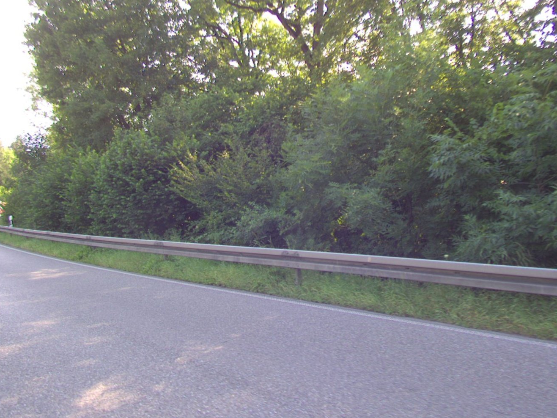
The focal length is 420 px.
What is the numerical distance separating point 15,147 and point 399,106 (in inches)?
1050

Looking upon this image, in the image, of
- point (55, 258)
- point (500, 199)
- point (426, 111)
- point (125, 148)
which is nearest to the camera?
point (500, 199)

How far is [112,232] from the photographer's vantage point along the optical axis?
15245 millimetres

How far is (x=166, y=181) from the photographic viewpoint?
14693mm

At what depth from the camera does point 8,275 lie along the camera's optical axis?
31.8ft

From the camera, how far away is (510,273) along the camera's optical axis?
208 inches

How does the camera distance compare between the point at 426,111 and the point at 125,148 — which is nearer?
the point at 426,111

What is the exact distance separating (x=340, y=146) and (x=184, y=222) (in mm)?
7597

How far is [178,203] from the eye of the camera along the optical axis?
47.2ft

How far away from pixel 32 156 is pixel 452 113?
91.4 feet

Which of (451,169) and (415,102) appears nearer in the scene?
(451,169)

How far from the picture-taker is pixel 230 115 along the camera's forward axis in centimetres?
1975

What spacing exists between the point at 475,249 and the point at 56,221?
18.5 m

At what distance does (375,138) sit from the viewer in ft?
28.3

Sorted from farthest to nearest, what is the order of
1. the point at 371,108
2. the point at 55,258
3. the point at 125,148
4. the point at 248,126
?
1. the point at 248,126
2. the point at 125,148
3. the point at 55,258
4. the point at 371,108

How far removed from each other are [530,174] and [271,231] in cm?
549

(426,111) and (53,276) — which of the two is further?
(53,276)

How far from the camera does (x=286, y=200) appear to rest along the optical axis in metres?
11.2

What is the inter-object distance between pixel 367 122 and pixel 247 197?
5.37 metres

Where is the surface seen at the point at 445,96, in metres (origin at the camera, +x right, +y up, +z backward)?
(3.27, 2.14, -8.40)

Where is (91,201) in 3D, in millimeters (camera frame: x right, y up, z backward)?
(-6807, 266, -15065)

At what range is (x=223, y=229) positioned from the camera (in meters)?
12.1

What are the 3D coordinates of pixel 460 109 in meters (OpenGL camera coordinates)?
(3.60, 1.91, -8.51)
